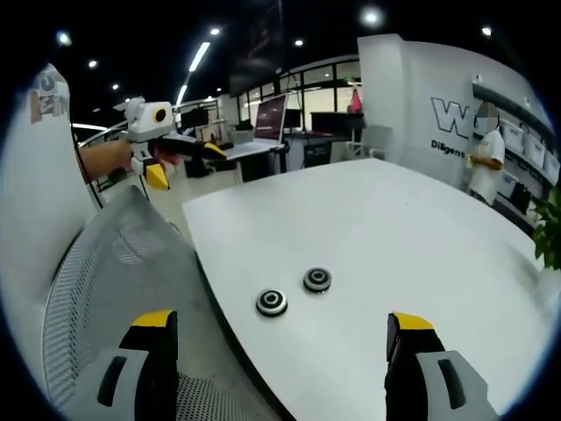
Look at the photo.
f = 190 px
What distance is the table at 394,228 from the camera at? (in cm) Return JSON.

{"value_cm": 39}

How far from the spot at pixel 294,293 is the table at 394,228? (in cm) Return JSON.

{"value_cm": 30}

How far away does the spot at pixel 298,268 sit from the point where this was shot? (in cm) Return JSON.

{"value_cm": 31}

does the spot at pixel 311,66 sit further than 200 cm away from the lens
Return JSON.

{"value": true}

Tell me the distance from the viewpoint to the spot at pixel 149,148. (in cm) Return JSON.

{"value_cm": 23}

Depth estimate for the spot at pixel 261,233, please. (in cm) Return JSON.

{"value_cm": 39}

